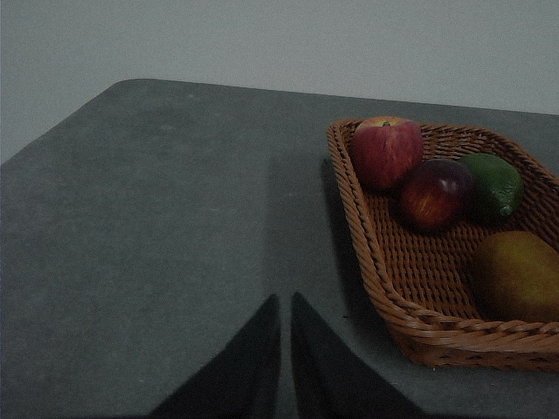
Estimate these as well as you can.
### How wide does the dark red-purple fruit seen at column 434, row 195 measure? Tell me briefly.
About 2.2 inches.

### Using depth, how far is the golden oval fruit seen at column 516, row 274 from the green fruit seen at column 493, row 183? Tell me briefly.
~4.6 inches

